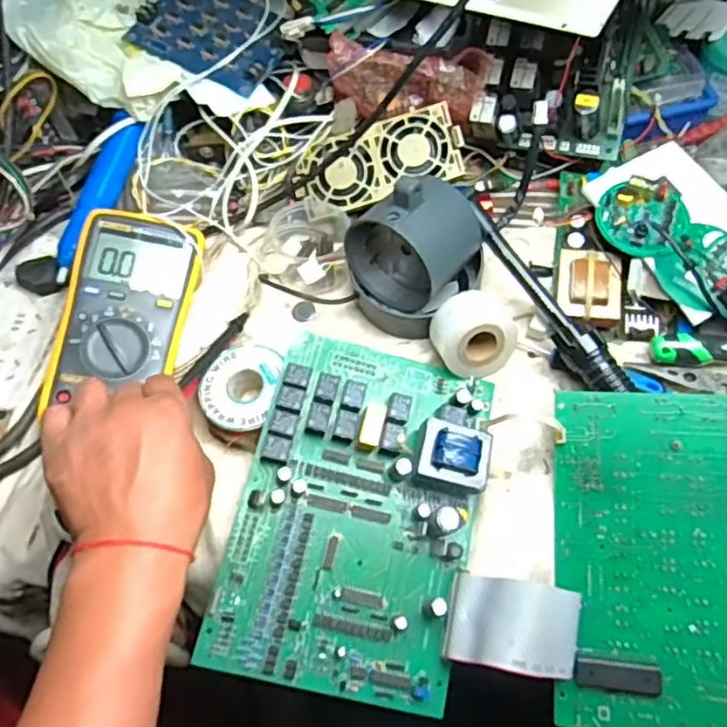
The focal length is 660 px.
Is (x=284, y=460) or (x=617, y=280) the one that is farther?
(x=617, y=280)

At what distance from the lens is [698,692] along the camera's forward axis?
41.9cm

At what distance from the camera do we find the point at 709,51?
21.98 inches

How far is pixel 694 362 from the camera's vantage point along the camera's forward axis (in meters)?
0.49

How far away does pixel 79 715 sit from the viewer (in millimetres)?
323

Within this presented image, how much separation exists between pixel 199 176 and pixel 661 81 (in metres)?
0.43

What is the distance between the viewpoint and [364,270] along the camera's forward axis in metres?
0.51

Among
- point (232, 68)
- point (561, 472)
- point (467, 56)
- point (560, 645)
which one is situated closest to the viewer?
point (560, 645)

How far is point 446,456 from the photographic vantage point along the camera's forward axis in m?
0.45

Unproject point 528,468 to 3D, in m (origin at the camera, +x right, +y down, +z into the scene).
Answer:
(0.122, 0.077, 0.485)

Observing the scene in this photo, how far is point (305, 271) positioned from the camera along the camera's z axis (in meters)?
0.51

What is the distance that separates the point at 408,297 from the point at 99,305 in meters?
0.23

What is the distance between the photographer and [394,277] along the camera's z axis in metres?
0.53

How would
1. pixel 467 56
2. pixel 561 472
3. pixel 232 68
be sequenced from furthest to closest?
pixel 232 68 > pixel 467 56 > pixel 561 472

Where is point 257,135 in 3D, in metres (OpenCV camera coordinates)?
(-0.090, -0.194, 0.554)

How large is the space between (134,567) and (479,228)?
33.0cm

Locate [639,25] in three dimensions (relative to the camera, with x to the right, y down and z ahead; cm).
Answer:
(23.5, -28.8, 53.3)

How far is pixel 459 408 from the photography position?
0.48 metres

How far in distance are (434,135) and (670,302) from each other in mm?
233

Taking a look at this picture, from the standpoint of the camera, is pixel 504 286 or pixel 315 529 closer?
pixel 315 529

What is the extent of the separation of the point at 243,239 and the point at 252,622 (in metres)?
0.30

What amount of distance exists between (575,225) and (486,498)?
0.23m
